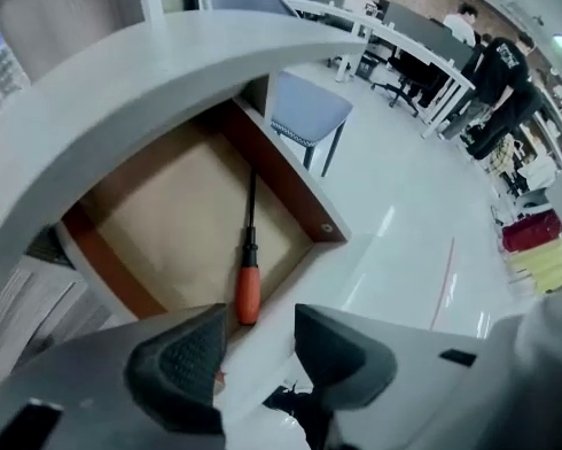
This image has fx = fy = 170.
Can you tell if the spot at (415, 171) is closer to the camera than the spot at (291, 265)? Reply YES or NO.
NO
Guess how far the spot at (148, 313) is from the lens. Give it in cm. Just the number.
10.2
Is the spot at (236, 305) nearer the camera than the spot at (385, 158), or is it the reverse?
spot at (236, 305)
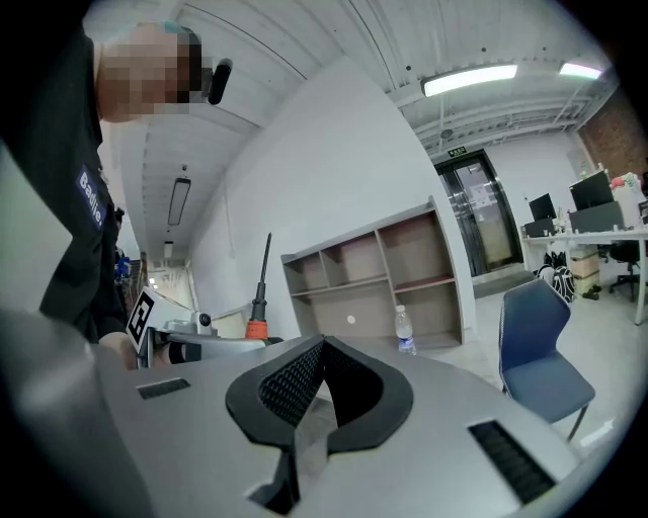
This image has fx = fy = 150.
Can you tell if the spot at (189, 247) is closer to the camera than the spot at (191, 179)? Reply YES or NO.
NO
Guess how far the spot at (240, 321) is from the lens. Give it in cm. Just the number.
109.6
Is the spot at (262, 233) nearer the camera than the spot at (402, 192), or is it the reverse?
spot at (402, 192)
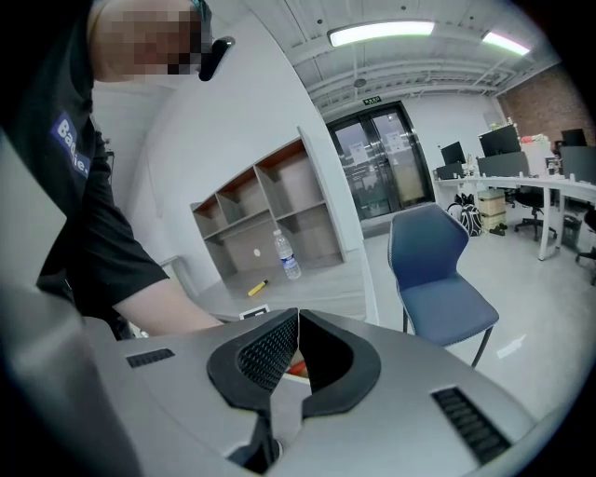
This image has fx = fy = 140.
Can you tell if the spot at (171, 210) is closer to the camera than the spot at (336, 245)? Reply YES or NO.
NO
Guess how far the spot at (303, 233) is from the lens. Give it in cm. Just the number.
74.9
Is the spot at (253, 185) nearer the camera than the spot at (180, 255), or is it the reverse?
spot at (253, 185)
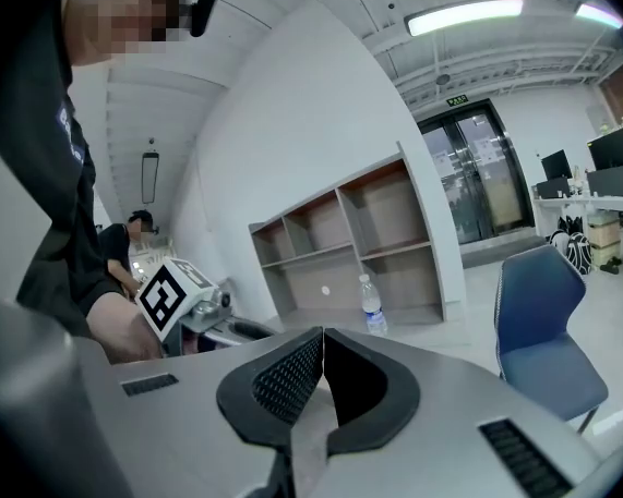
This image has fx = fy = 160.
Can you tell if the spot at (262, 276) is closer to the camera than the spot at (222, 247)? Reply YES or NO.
YES
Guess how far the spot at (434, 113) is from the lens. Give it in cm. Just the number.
186.9
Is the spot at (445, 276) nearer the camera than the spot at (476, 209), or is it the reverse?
spot at (445, 276)
